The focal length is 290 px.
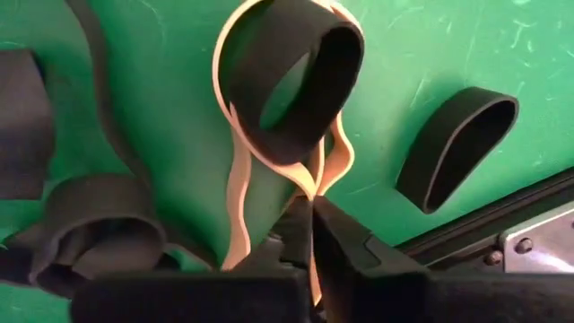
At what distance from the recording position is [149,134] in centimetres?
11.0

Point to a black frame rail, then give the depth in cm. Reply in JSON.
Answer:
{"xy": [502, 215], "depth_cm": 15.4}

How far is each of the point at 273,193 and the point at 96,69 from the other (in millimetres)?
79

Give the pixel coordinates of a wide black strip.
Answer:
(98, 223)

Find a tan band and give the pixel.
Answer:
[235,194]

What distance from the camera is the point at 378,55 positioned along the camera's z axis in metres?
0.114

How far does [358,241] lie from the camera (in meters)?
0.069

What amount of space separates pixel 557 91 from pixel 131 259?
0.201 meters

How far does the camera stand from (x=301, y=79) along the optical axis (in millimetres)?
107

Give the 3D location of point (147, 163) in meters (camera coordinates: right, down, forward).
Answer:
(-0.055, 0.001, 0.115)

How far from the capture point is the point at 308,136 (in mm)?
104

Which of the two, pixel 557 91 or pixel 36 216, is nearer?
pixel 36 216

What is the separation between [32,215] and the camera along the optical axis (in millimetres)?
112

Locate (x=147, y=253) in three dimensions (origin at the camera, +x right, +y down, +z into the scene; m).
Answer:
(-0.052, 0.035, 0.108)

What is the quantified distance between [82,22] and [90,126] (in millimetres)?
34

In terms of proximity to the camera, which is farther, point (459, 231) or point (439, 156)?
point (459, 231)

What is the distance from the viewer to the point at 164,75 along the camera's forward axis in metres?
0.102

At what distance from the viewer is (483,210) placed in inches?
6.23

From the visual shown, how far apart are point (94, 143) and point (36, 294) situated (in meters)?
0.085

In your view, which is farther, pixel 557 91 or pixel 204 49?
pixel 557 91
